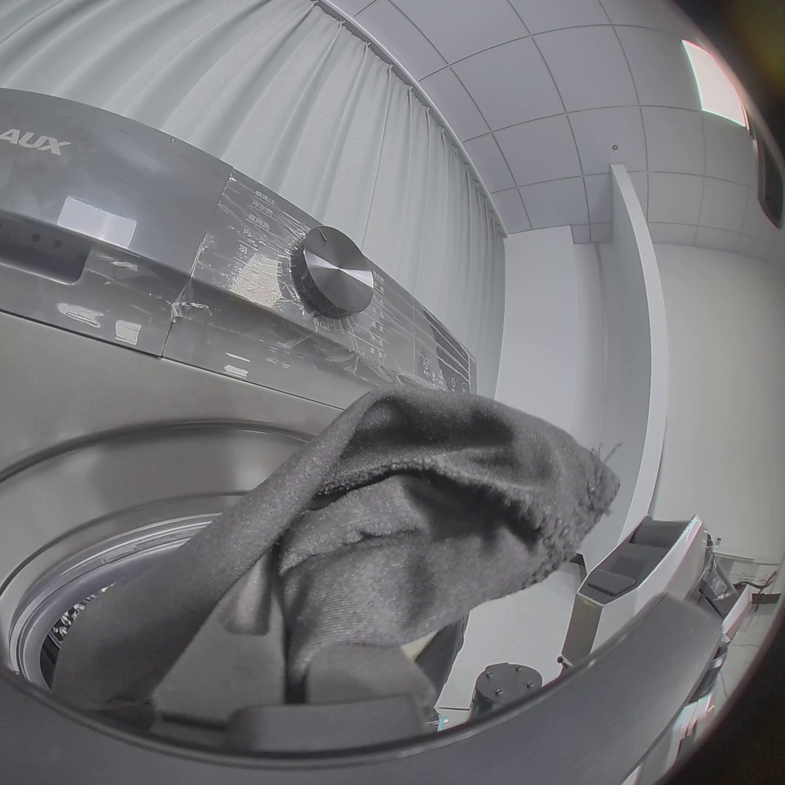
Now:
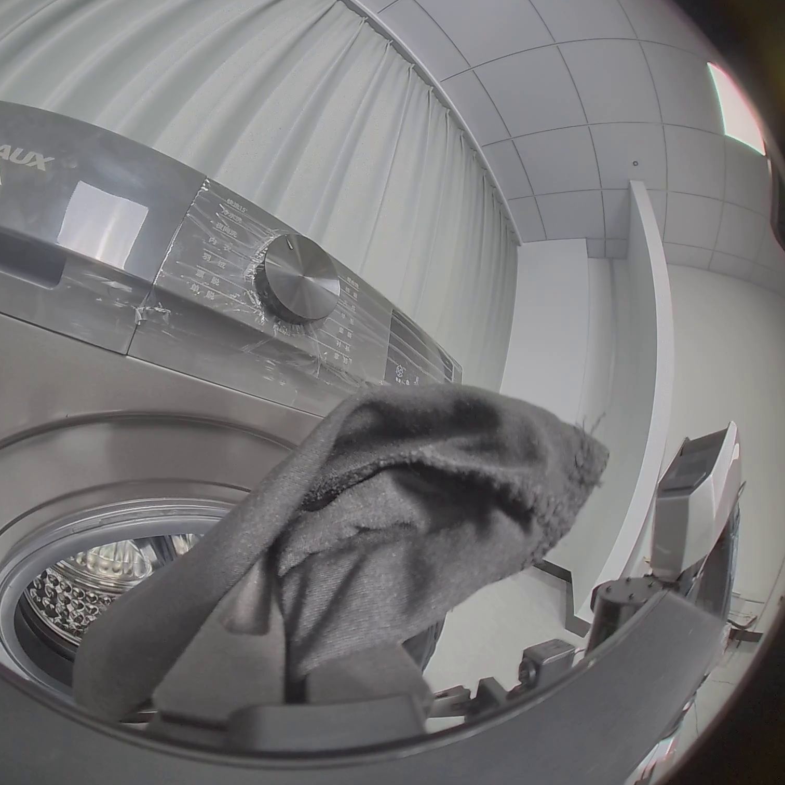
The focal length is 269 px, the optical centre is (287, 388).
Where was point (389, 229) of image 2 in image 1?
[381, 229]
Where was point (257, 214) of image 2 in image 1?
[286, 206]
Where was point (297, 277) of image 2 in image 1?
[333, 270]
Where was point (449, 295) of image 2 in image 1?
[443, 290]
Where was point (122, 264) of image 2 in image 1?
[155, 254]
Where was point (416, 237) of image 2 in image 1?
[407, 235]
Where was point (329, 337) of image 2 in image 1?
[364, 331]
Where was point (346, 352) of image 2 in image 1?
[380, 347]
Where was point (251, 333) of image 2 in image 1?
[292, 328]
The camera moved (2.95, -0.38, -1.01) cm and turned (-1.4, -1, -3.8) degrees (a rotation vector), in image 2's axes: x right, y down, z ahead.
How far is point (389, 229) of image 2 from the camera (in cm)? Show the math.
In image 1: (381, 229)
Lens distortion: too large to triangulate
Depth ≈ 93.8 cm
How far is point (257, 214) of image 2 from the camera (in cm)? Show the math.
In image 1: (286, 206)
Lens distortion: too large to triangulate
Depth ≈ 16.0 cm
